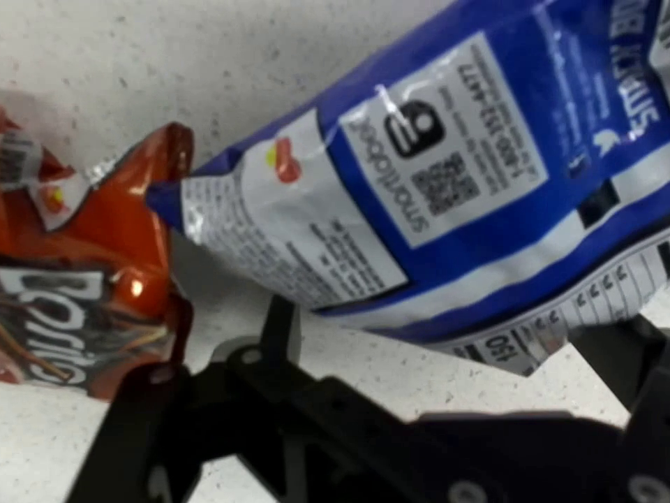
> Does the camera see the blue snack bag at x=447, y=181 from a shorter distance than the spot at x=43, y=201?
Yes.
